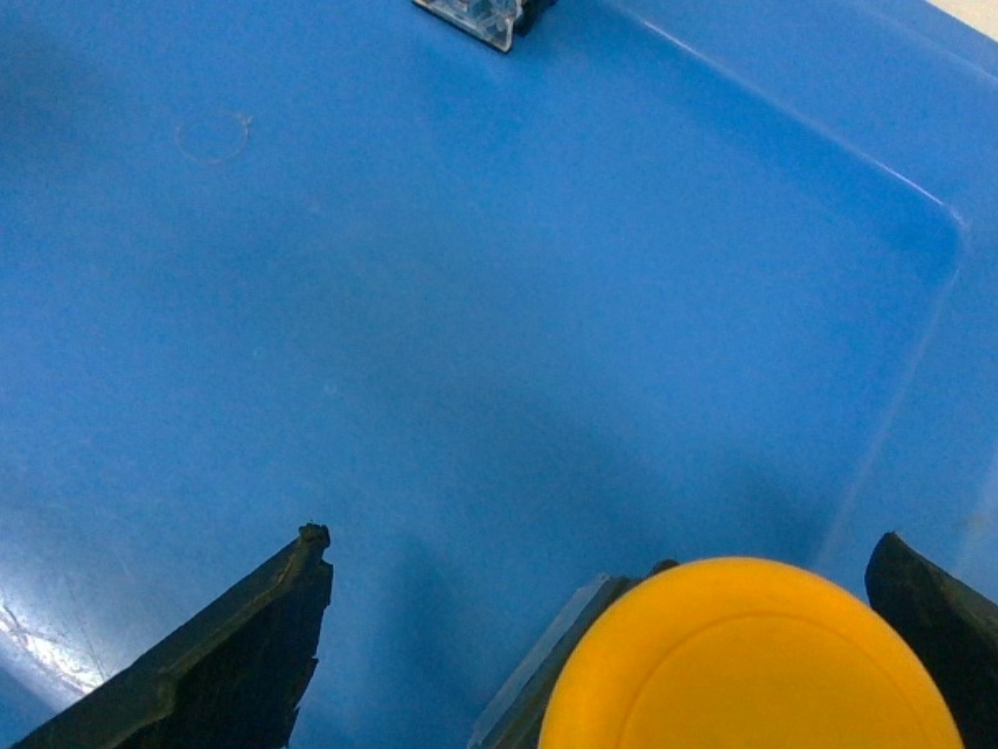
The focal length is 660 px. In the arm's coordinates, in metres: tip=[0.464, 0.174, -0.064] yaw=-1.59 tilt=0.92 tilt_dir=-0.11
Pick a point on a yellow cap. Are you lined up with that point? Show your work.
Yellow cap: pixel (759, 690)
Where the gripper would land, going straight down: (565, 587)
Error right in the picture ≈ 0.007 m
Error up in the picture ≈ -0.018 m
Picture right, in the arm's axes = (cos(yaw), sin(yaw)) = (cos(-1.59), sin(-1.59)) = (-0.019, -1.000)
Picture up, in the arm's axes = (-sin(yaw), cos(yaw)) = (1.000, -0.019)
Move = error right · picture right + error up · picture up = 0.007 · (-0.019, -1.000) + (-0.018) · (1.000, -0.019) = (-0.018, -0.007) m
Target = tip + move = (0.464, 0.174) + (-0.018, -0.007) = (0.446, 0.167) m
Distance to move = √((-0.018)² + (-0.007)²) = 0.019 m
Lined up (within 0.02 m)? 0.019 < 0.02, so yes
